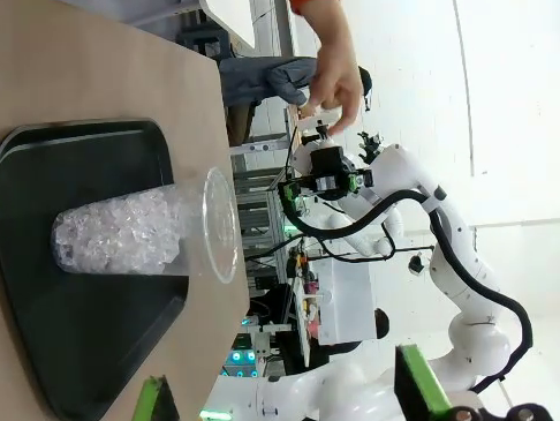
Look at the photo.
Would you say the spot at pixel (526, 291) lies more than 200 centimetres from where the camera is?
Yes
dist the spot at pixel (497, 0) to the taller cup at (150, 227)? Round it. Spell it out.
Four hundred forty-nine centimetres
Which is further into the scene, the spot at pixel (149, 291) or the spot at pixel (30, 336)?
The spot at pixel (149, 291)
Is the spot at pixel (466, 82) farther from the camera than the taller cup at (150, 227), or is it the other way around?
The spot at pixel (466, 82)
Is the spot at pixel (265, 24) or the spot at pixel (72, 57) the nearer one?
The spot at pixel (72, 57)
